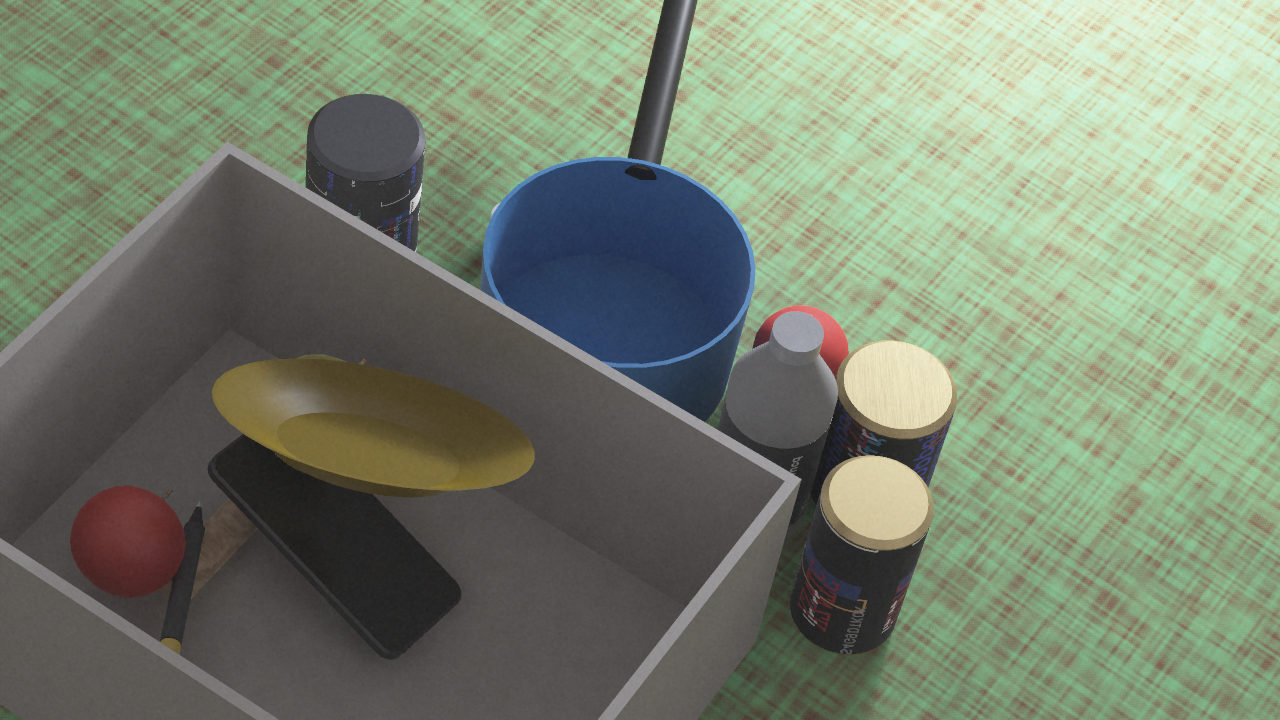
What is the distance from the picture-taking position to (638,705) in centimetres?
144.9

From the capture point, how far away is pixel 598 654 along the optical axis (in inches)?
64.30

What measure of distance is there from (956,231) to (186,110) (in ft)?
1.740

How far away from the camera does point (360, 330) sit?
1664mm

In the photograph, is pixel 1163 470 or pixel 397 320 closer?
pixel 397 320

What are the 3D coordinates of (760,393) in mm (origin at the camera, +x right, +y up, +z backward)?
(70, -20, -1599)

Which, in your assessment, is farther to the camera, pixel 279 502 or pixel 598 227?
pixel 598 227

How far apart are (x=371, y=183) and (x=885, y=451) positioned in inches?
14.16

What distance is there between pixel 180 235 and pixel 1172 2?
0.813 metres

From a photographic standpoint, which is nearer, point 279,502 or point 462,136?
point 279,502

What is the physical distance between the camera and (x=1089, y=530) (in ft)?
5.692

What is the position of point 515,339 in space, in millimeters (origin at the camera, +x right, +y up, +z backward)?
(-72, 12, -1578)

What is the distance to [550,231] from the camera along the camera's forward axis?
5.870 ft

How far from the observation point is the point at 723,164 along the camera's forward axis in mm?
1890

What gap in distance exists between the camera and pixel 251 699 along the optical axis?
5.208ft

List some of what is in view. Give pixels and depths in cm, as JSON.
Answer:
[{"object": "can", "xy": [889, 409], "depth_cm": 163.5}, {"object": "pot", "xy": [631, 252], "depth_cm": 181.8}]

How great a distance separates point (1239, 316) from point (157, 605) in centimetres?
75.2

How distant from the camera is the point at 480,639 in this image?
5.348ft
